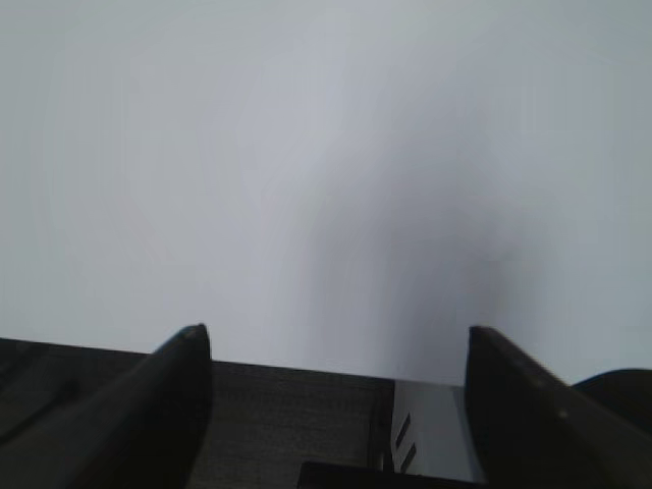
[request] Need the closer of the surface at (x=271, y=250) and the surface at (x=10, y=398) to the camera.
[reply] the surface at (x=271, y=250)
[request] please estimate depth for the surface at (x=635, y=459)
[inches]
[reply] ~2.7 in
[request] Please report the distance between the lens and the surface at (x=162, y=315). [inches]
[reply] ~12.7 in
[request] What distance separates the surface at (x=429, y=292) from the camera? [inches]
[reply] ~12.5 in
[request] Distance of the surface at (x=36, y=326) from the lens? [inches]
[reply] ~12.8 in
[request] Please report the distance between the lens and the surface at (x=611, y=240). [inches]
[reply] ~12.2 in
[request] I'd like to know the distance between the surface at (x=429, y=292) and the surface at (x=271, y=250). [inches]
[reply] ~4.1 in
